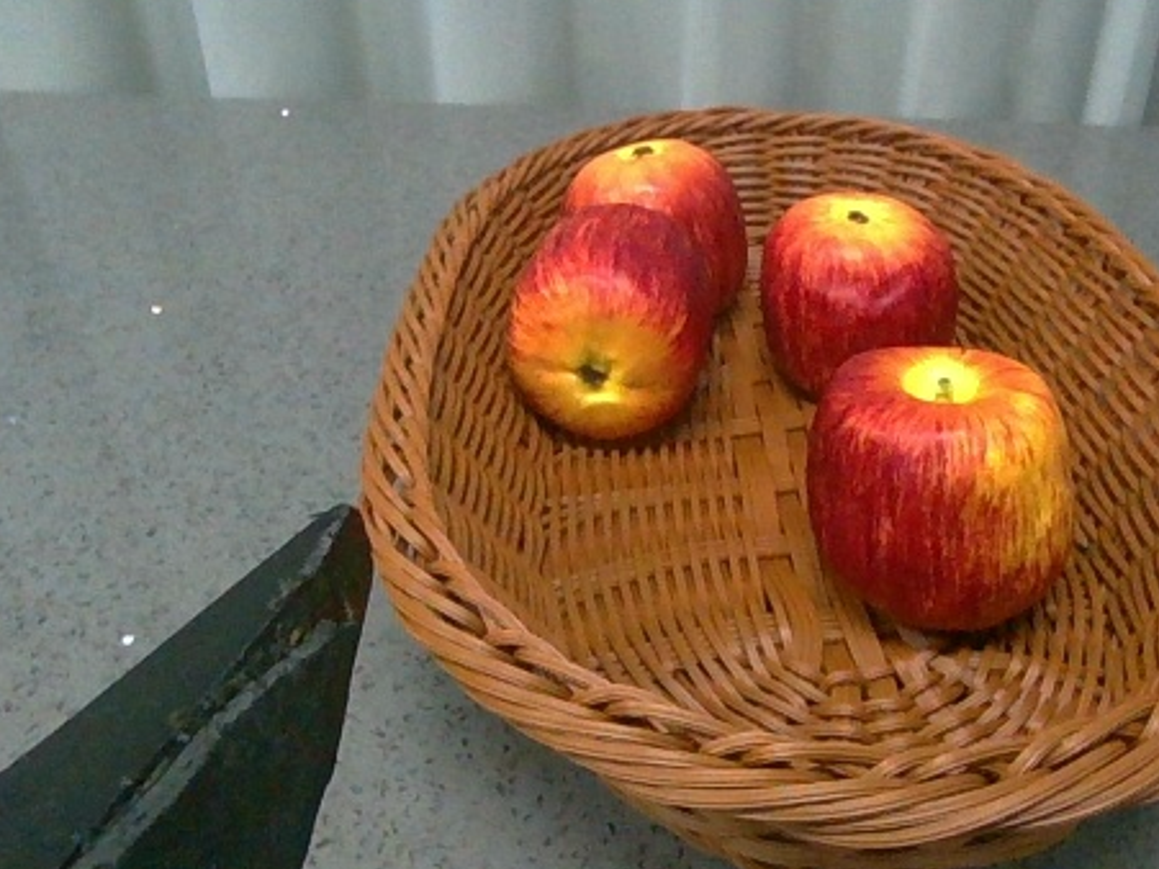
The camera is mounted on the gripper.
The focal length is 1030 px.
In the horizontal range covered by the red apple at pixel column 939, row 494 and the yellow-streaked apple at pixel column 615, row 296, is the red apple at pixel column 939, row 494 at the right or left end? right
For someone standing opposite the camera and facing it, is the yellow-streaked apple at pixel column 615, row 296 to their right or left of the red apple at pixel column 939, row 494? right
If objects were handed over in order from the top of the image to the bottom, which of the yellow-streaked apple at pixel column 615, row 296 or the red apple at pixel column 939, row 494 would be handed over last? the red apple
